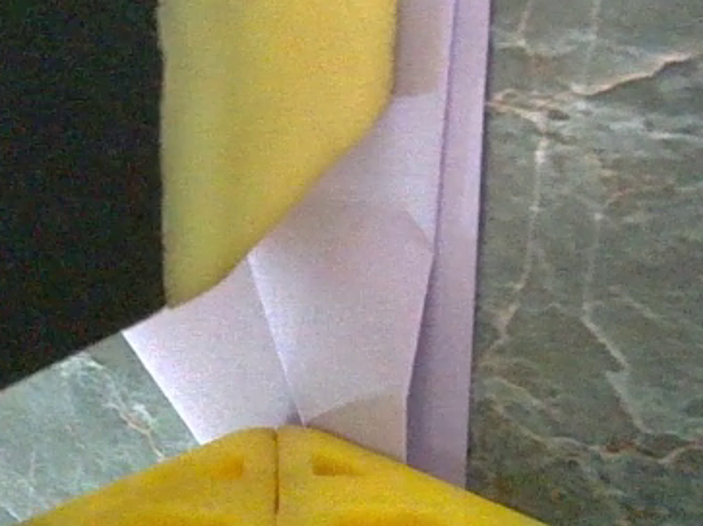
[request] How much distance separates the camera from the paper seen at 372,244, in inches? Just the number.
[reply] 3.4
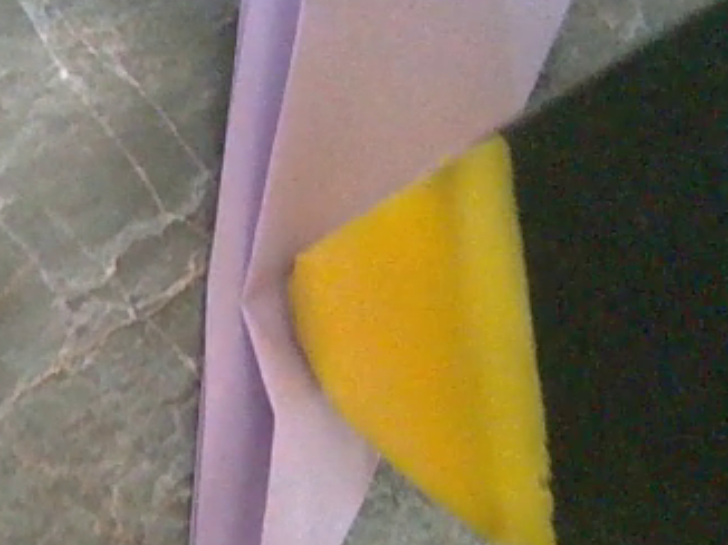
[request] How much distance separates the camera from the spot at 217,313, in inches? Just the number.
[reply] 3.8
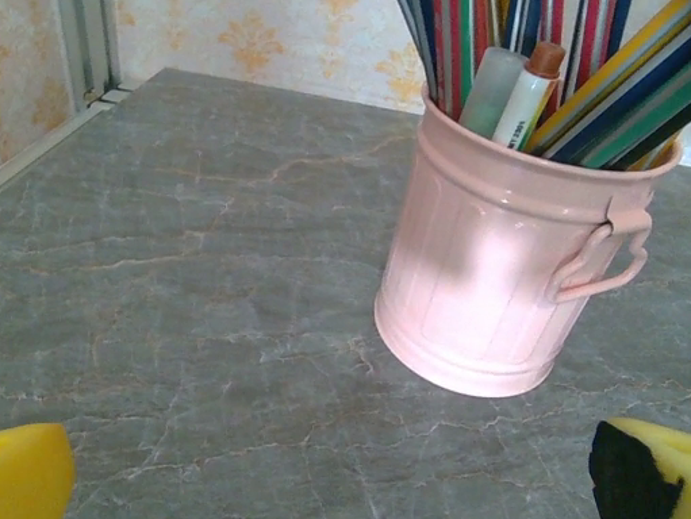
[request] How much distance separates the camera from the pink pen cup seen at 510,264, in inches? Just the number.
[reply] 7.7
